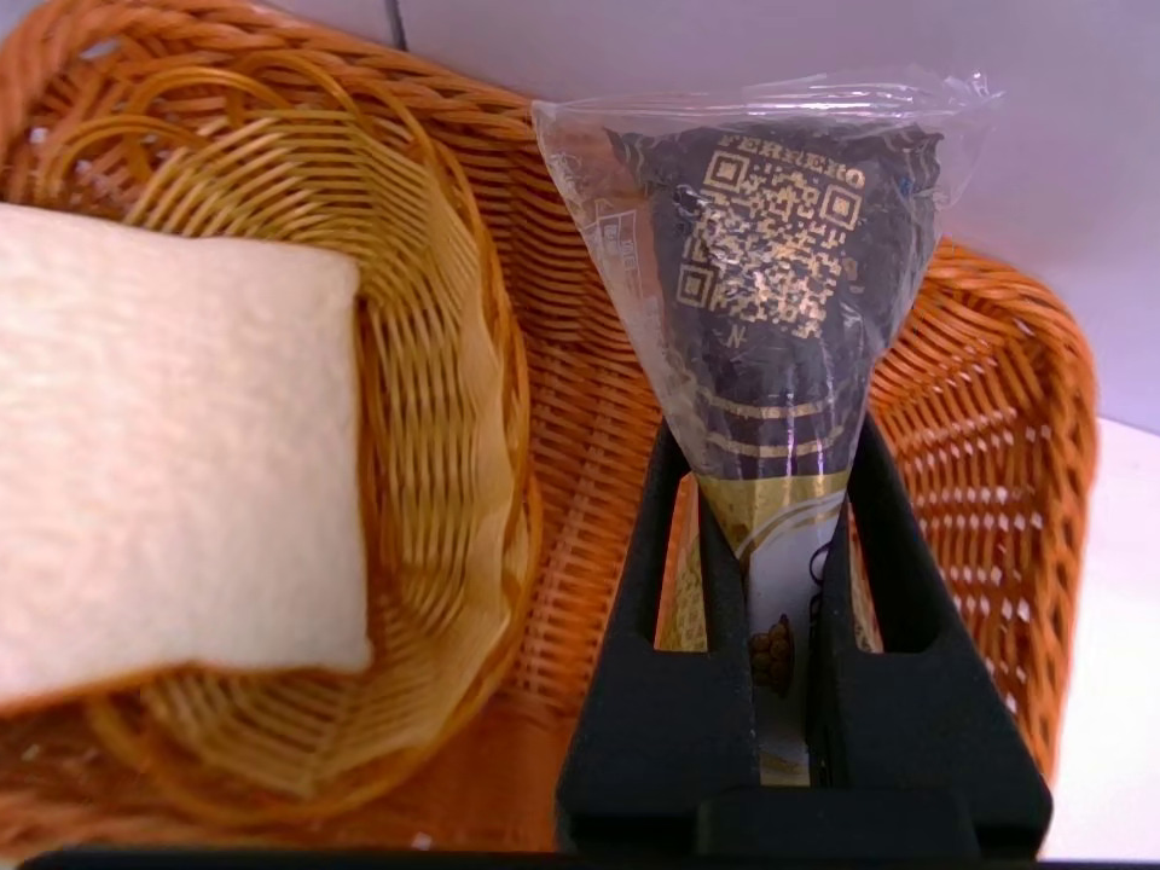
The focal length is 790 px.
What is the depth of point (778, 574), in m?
0.080
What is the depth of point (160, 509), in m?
0.167
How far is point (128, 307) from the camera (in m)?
0.171
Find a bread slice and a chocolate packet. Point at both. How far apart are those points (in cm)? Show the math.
Bread slice: at (135, 545), depth: about 16.2 cm
Chocolate packet: at (802, 261), depth: about 7.8 cm
Gap in the image plane: about 13.3 cm
Depth gap = 16.2 - 7.8 = 8.4 cm
Straight-line distance = sqrt(gap in the image plane^2 + depth gap^2) = sqrt(13.3^2 + 8.4^2) = 15.7 cm
